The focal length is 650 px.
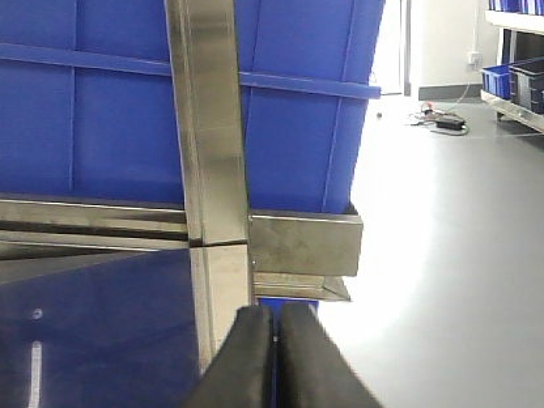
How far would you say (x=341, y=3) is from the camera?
69.7 centimetres

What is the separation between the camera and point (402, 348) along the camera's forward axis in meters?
2.131

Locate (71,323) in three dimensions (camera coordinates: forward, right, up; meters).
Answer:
(0.524, -0.160, -0.096)

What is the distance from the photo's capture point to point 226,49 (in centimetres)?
60.3

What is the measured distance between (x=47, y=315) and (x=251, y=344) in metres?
0.482

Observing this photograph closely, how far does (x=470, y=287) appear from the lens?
8.143 feet

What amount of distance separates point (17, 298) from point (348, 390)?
0.542 meters

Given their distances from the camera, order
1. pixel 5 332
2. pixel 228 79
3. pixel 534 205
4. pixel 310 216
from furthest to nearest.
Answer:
pixel 534 205, pixel 310 216, pixel 228 79, pixel 5 332

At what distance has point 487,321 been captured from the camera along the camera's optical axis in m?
2.249

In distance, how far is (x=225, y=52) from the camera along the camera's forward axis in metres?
0.605

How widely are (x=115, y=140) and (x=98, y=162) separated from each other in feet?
0.106

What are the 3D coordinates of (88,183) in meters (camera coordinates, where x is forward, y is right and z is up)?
(0.727, -0.205, 0.023)

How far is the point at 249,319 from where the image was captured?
0.375ft

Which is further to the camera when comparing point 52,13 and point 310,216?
point 310,216

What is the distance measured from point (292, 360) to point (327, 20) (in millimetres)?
646

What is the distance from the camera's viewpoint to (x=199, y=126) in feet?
2.054

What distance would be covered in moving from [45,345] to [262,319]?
42.6cm

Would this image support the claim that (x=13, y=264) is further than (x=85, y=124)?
No

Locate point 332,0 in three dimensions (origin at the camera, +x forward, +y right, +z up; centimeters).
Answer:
(69.4, 6.5, 21.8)

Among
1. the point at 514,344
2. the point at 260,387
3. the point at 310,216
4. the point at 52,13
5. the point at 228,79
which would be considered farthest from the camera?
the point at 514,344

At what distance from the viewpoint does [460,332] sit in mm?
2190

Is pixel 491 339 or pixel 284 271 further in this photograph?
pixel 491 339

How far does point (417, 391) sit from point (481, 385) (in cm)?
19.1
